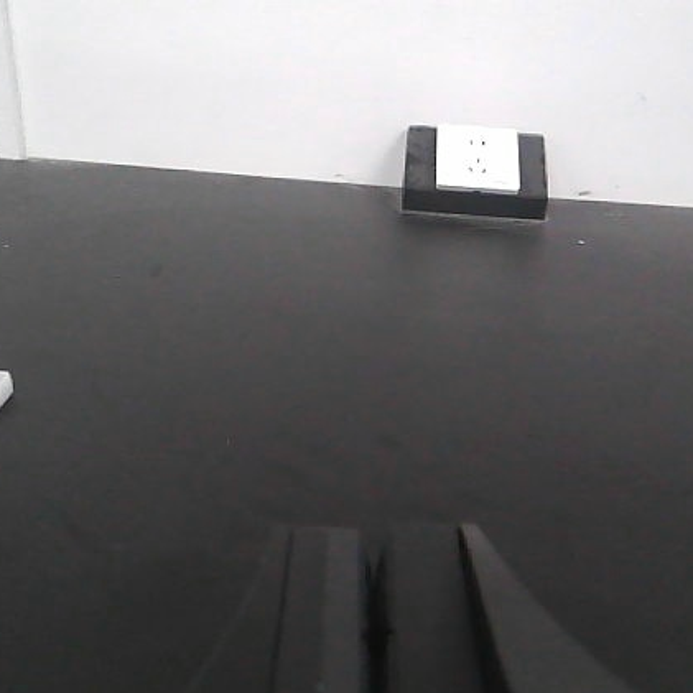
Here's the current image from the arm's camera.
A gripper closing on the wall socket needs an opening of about 8.3 cm.
